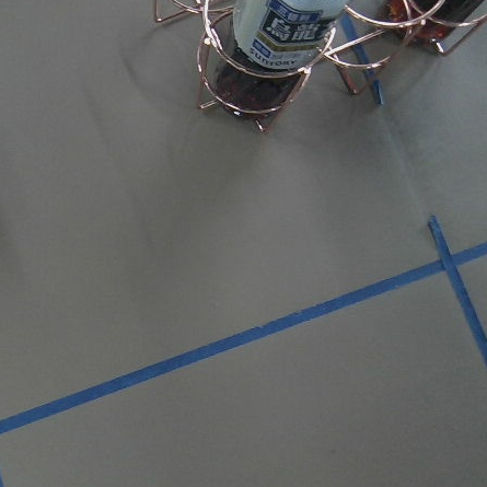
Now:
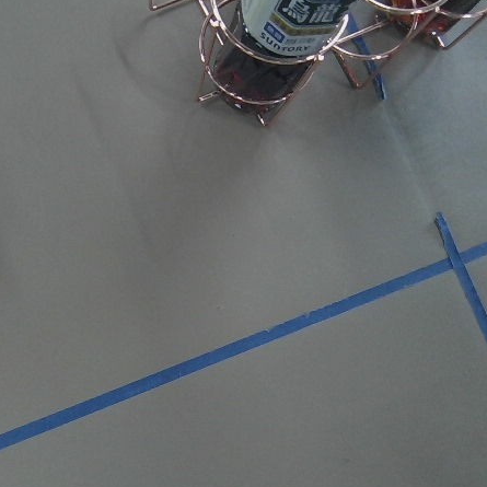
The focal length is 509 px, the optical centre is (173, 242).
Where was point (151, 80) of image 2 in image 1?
[155, 87]
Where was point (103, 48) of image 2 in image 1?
[110, 57]
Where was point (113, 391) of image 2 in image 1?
[113, 380]
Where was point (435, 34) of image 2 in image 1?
[434, 41]
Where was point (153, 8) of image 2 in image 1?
[158, 20]
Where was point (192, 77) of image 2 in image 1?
[193, 85]
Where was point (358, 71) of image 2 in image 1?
[356, 78]
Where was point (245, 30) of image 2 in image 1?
[237, 44]
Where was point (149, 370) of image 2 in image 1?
[147, 362]
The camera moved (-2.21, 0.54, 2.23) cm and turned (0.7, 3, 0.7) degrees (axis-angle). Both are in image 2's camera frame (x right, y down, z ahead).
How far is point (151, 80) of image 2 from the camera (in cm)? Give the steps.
Same point in image 1: (155, 87)
Lens distortion: small
Without the rotation = (155, 87) rotated by (-0.7, -3, -0.7) degrees = (126, 94)
Parallax in x = 126 - 151 = -25 px
Pixels from centre = 126 - 173 = -47 px
Depth = (focal length * move right - pixels from centre * move ahead) / parallax = (509 * (-2.21) - (-47) * 2.23) / (-25) = (-1124.89 - (-104.81)) / (-25) = -1020.08 / (-25) = 40.8 cm
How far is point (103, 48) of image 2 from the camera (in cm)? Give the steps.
Same point in image 1: (110, 57)
Lens distortion: small
Without the rotation = (110, 57) rotated by (-0.7, -3, -0.7) degrees = (81, 64)
Parallax in x = 81 - 103 = -22 px
Pixels from centre = 81 - 173 = -92 px
Depth = (focal length * move right - pixels from centre * move ahead) / parallax = (509 * (-2.21) - (-92) * 2.23) / (-22) = (-1124.89 - (-205.16)) / (-22) = -919.73 / (-22) = 41.8 cm
